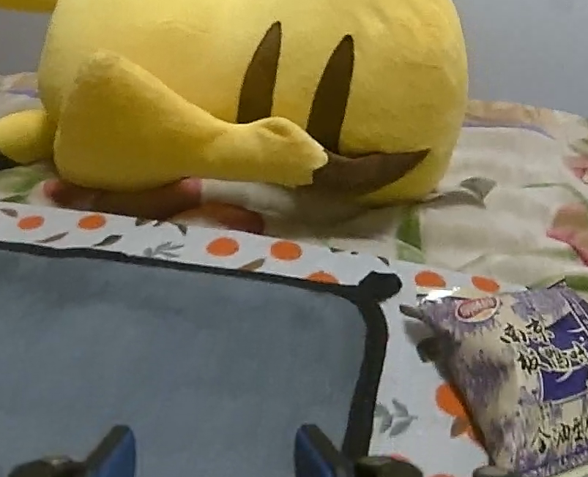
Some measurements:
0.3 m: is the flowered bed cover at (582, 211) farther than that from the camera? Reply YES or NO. YES.
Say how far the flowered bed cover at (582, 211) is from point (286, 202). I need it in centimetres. 30.6 cm.
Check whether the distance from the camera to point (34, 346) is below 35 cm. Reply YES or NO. YES.
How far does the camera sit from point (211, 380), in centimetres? 23.1 cm.
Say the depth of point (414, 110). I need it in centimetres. 39.8 cm.
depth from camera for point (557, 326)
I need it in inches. 10.2 in.
